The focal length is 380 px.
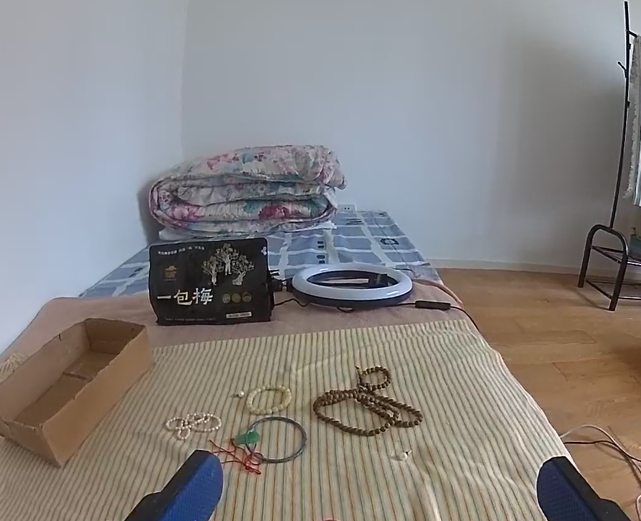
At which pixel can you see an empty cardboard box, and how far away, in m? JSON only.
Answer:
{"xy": [63, 386], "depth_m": 0.482}

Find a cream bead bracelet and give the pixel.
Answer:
(269, 399)

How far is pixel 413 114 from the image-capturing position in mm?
1765

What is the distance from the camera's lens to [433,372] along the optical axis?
1.627 ft

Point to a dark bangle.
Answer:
(279, 439)

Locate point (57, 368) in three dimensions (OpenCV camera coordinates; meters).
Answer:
(-0.447, 0.146, 0.508)

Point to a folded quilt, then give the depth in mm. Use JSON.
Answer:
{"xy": [246, 185], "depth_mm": 1403}

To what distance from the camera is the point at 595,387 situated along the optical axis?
915 millimetres

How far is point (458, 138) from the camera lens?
179.1 cm

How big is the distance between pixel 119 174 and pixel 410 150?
1318 millimetres

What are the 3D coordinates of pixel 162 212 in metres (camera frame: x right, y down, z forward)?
(-0.609, -0.205, 1.379)

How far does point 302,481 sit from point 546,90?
216.0 centimetres

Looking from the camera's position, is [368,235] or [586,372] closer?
[586,372]

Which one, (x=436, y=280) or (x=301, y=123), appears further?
(x=301, y=123)

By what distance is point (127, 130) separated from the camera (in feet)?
4.03

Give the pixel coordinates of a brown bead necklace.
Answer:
(369, 404)

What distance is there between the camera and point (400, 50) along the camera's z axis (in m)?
1.66

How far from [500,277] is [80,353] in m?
1.90

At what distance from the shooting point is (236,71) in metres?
1.70

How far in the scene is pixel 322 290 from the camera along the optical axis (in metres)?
0.72

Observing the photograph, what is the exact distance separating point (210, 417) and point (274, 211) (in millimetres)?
1076

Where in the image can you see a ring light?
[351,283]

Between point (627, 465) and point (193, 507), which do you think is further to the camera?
point (627, 465)
